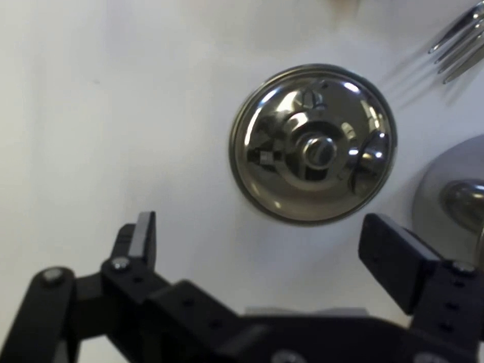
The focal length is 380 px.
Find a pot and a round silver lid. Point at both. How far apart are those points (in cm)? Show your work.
Pot: pixel (457, 204), depth ≈ 18.8 cm
Round silver lid: pixel (314, 143), depth ≈ 21.4 cm
Difference in the image plane ≈ 7.1 cm
Depth difference = 21.4 - 18.8 = 2.6 cm
Straight-line distance = √(difference in the image plane² + depth difference²) = √(7.1² + 2.6²) = 7.6 cm
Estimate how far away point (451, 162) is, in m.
0.206
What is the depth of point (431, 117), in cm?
21.1
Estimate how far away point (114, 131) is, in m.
0.229
